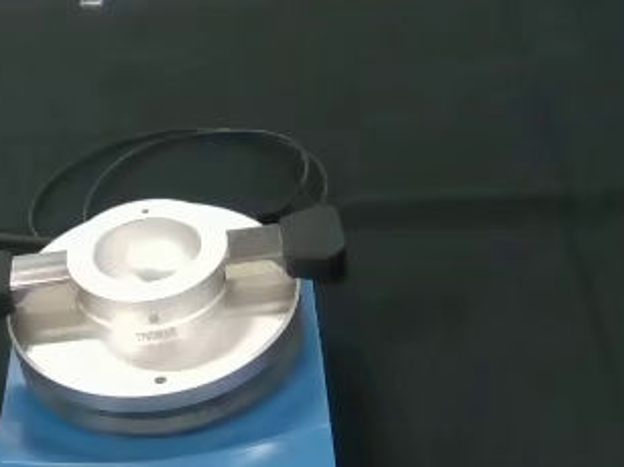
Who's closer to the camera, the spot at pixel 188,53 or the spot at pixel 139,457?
That would be the spot at pixel 139,457.
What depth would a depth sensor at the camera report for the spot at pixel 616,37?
I'd estimate 37.7 inches.
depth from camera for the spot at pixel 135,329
The spot at pixel 135,329 sits about 22.8 inches away.
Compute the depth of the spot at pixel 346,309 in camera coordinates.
The camera is 28.7 inches from the spot at pixel 346,309.
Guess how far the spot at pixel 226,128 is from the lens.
34.7 inches from the camera.
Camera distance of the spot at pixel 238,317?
I'd estimate 23.6 inches.
